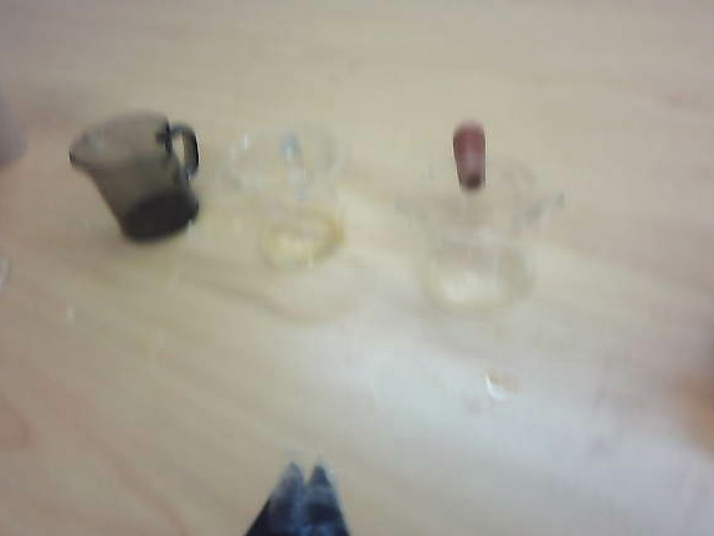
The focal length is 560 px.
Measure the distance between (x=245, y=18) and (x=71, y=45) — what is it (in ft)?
0.631

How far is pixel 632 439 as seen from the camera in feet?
0.758

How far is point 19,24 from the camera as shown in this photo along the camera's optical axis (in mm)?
684

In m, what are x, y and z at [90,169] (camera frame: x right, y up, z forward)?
(-0.150, 0.055, 0.319)

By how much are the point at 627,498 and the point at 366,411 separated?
10.8 centimetres

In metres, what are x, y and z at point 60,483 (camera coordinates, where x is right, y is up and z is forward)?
(-0.131, -0.095, 0.253)

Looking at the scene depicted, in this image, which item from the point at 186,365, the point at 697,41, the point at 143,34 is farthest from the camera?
the point at 143,34

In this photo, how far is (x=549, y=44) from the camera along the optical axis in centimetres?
46.8

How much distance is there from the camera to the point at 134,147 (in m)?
0.362

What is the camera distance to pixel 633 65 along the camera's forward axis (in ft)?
1.406

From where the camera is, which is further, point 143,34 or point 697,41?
point 143,34

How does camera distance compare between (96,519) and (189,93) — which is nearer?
(96,519)

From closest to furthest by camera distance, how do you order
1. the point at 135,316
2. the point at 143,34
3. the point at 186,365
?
the point at 186,365 < the point at 135,316 < the point at 143,34

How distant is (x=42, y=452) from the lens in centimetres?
26.5

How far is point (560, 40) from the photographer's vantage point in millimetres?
471

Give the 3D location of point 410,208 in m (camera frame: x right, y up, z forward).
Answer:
(0.033, 0.037, 0.349)

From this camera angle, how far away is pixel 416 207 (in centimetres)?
35.0

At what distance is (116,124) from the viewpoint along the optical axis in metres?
0.350

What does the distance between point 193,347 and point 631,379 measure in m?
0.211

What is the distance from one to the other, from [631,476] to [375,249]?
0.171m

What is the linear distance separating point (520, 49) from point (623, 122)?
13.1 cm

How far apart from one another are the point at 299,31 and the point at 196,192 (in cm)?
25.0

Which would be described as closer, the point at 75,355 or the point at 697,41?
the point at 75,355
